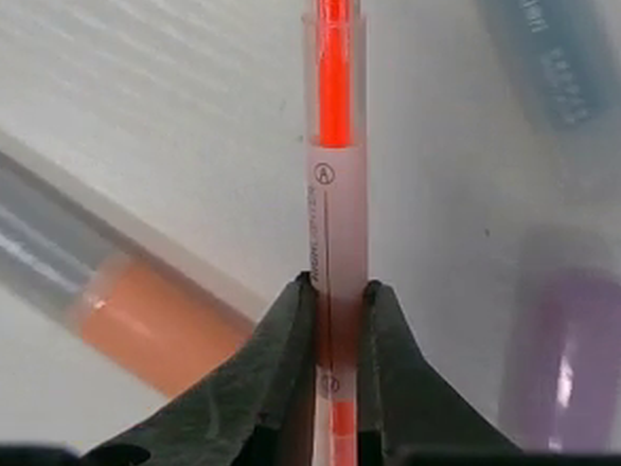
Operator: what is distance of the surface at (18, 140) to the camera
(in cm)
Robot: 20.1 centimetres
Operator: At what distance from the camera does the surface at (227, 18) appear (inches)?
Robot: 7.5 inches
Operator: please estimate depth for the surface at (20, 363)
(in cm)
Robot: 22.0 centimetres
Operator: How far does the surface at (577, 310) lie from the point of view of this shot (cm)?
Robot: 19.1 centimetres
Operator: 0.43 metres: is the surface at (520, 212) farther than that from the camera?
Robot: no
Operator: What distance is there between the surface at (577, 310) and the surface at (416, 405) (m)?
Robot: 0.114 metres
